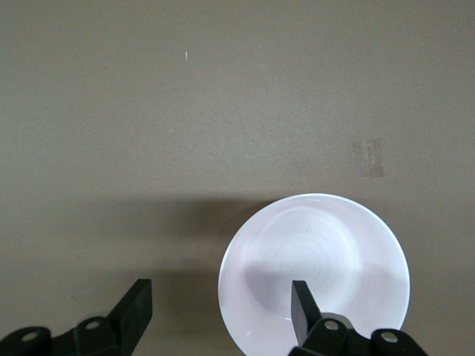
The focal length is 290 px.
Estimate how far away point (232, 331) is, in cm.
17.8
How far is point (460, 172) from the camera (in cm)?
22.0
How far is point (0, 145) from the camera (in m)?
0.220
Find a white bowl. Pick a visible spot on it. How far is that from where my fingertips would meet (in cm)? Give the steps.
Where the fingertips would meet: pixel (221, 289), depth ≈ 16.4 cm
White bowl: pixel (323, 240), depth ≈ 22.0 cm
Ahead = object depth - fingertip depth = 22.0 - 16.4 = 5.6 cm
Right of the fingertips ≈ 7.5 cm
Down from the fingertips ≈ -1.7 cm
Total distance = sqrt(ahead^2 + right^2 + down^2) = sqrt(5.6^2 + 7.5^2 + (-1.7)^2) = 9.5 cm
